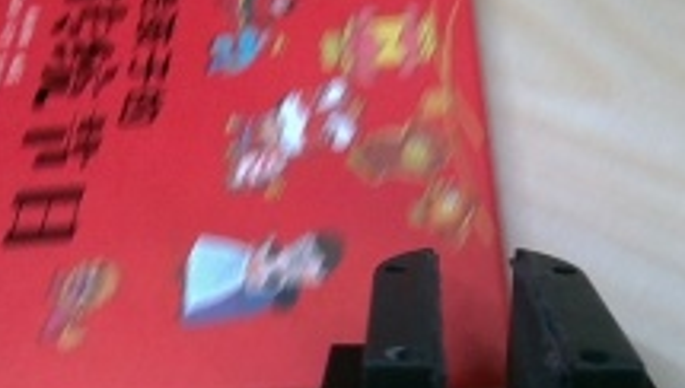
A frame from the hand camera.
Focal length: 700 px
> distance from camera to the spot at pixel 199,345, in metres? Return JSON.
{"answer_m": 0.122}
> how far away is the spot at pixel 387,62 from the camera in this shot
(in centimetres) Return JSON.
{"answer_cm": 15.9}
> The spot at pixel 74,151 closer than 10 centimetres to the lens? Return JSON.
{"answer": false}
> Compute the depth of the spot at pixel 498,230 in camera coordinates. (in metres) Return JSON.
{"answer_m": 0.132}
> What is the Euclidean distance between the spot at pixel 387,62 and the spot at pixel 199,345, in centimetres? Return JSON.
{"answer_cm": 7.6}
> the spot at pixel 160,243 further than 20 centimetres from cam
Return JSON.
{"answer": false}
